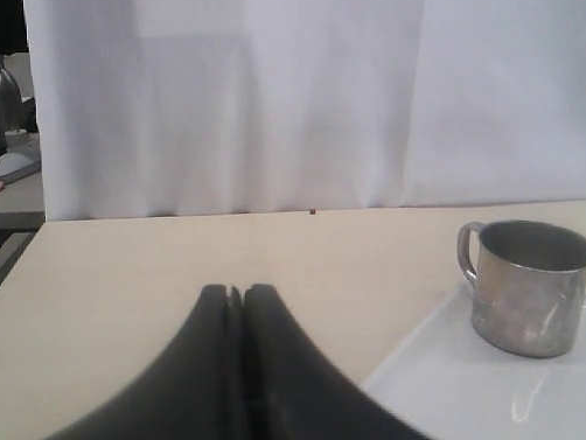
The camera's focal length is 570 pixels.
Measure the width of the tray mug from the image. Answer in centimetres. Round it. 10
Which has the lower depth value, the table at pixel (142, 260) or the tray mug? tray mug
